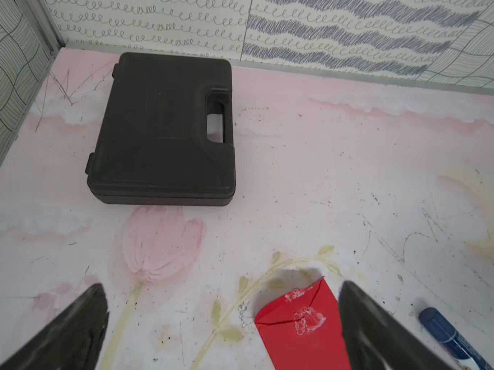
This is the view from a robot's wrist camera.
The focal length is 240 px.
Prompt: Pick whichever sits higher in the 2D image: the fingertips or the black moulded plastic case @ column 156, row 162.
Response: the black moulded plastic case @ column 156, row 162

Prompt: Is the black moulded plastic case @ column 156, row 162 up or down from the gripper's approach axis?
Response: down

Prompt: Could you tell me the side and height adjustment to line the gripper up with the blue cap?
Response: right: 26.0 cm, then down: 21.3 cm

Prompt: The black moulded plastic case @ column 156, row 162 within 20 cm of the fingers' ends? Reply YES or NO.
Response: NO

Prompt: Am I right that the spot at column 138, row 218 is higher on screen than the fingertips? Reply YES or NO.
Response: YES

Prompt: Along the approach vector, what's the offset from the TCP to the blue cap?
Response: approx. 12.1 cm

